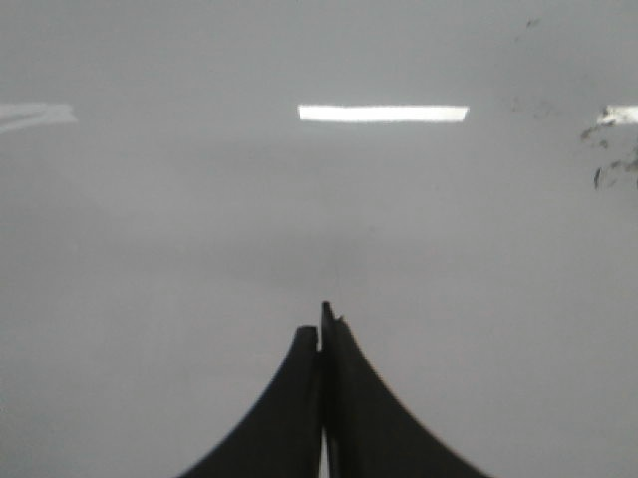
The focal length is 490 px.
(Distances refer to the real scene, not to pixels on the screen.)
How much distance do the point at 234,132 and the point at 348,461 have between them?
312mm

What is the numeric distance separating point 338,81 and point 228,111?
0.080 meters

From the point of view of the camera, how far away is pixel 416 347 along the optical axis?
0.383 m

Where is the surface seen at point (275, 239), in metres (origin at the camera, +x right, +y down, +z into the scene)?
(-0.030, 0.009, 0.369)

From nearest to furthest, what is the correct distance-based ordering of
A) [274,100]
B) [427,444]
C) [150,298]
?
[427,444]
[274,100]
[150,298]

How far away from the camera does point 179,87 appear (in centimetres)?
34.9

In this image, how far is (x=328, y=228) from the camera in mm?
365

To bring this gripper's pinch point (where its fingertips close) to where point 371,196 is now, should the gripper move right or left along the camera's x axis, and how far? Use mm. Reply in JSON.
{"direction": "right", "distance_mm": 38}

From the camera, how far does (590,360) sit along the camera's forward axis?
380mm

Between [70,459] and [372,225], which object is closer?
[372,225]

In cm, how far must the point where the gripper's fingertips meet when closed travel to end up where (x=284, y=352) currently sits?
28.0

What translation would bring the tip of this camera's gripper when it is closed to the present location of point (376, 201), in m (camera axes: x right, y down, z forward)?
(0.041, -0.051, 0.243)

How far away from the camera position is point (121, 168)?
1.187 ft

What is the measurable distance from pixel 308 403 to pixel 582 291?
13.78 inches

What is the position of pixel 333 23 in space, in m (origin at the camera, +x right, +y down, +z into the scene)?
(0.012, -0.139, 0.337)

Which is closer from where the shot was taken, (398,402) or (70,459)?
(398,402)

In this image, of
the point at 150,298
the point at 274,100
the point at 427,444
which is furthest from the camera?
the point at 150,298

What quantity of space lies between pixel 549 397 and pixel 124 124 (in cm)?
38.3

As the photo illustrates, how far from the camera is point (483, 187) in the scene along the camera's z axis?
35.5cm

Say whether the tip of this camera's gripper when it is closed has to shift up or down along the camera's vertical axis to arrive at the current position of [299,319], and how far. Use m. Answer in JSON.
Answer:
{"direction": "down", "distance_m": 0.039}

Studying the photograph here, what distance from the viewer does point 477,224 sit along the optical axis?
1.183 ft

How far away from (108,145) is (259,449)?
1.105 ft

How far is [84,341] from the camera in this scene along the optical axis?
39.0 cm

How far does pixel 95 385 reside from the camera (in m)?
0.398

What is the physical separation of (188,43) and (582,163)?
28.8 centimetres

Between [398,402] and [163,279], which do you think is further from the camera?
[163,279]

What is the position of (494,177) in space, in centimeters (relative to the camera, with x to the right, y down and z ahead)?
(12.8, -3.6, 35.4)
